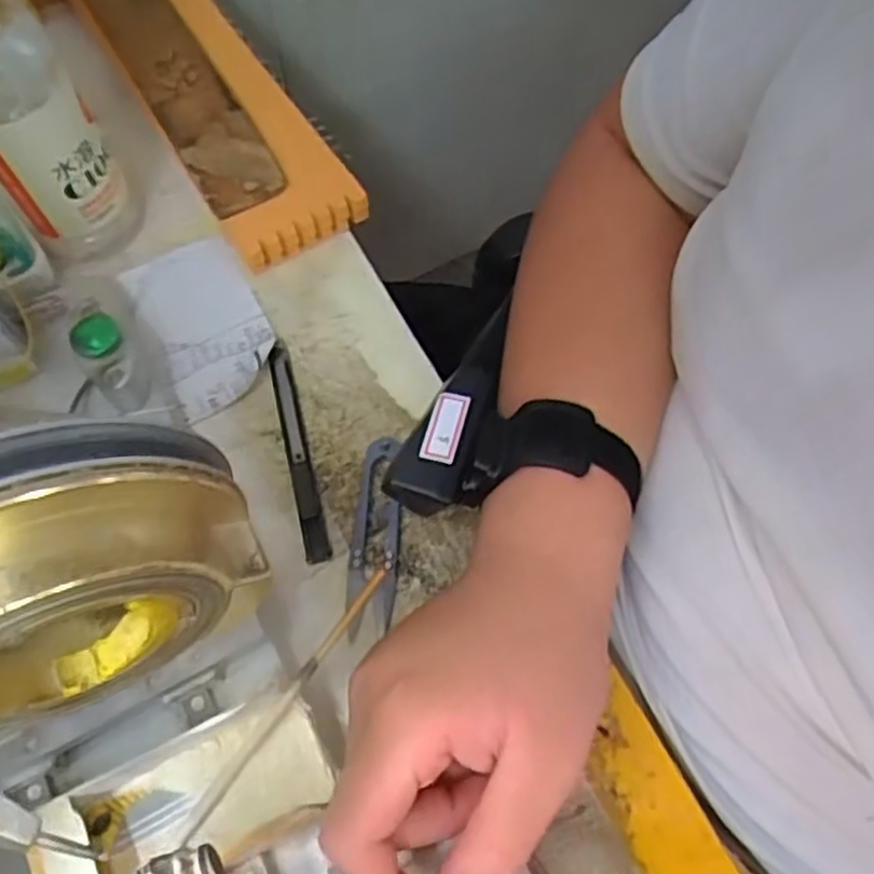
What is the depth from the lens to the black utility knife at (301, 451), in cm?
40.8
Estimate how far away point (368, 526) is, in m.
0.38
